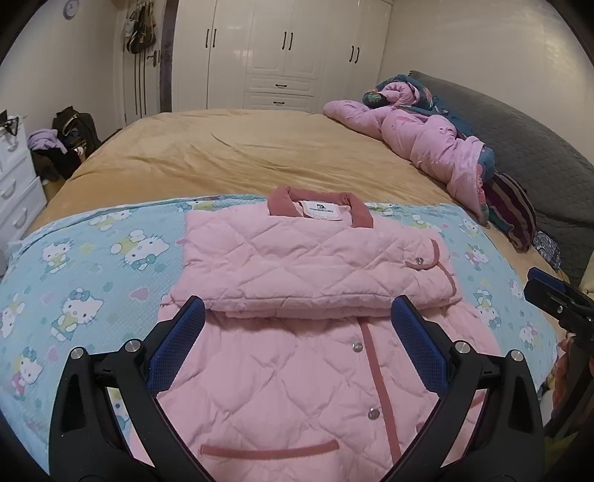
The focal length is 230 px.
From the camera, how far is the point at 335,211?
1.672 feet

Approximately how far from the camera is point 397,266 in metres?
0.339

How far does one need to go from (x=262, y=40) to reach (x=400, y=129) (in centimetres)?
182.6

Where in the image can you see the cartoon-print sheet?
[92, 267]

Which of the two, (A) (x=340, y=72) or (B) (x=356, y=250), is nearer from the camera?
(B) (x=356, y=250)

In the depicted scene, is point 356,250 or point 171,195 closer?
point 356,250

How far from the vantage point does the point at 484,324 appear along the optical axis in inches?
11.69

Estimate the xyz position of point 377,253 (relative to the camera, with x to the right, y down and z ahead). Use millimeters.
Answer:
(128, 28, 347)

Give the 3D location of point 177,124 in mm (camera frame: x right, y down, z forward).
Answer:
(-640, -601, 1001)

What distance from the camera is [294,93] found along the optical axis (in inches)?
86.50

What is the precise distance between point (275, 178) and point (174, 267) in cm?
37.7

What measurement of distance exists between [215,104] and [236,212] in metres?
2.226

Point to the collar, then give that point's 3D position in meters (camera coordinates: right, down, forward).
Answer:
(319, 204), at (0.051, -0.072, 0.515)

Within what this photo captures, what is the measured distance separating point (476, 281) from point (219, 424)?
0.584 meters

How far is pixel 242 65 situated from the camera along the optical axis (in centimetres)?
182.3

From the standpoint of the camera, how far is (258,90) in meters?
2.071

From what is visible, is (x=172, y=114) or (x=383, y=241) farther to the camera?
(x=172, y=114)

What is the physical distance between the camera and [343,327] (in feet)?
0.968

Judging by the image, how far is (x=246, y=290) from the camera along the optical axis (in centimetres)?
26.6
